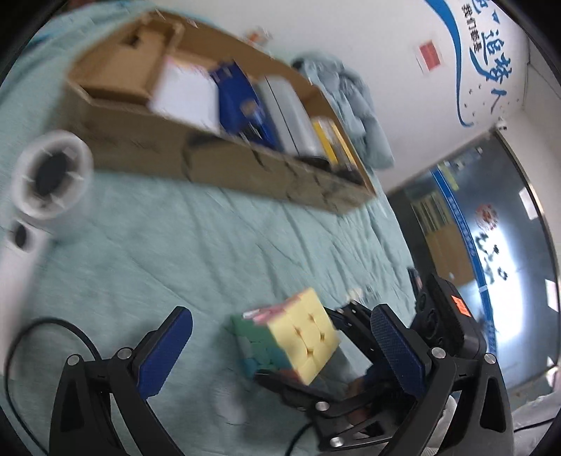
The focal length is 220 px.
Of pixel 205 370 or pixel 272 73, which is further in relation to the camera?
pixel 272 73

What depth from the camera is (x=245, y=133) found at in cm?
18.6

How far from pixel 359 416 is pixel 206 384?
0.11 meters

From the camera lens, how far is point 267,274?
0.22 metres

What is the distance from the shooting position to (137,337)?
11.5 centimetres

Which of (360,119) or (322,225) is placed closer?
(322,225)

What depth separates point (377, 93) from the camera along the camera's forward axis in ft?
3.32

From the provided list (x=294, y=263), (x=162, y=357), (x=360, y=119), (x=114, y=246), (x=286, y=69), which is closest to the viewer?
(x=162, y=357)

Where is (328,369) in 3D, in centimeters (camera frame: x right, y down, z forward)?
(5.5, 14.9, 21.9)

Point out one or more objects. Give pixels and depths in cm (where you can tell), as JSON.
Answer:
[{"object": "white handheld fan", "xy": [42, 196]}, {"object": "cardboard box", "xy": [217, 154], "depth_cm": 16.9}]

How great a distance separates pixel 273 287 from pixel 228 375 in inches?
3.92

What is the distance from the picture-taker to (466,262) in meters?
1.73

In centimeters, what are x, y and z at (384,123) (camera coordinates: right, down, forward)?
(76.7, -88.2, 128.7)

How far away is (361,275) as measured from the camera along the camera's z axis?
34.8cm

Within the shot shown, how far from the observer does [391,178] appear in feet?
6.93

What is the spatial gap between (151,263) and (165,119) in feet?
0.35

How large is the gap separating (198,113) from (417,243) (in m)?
2.65

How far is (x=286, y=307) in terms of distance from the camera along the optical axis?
144mm
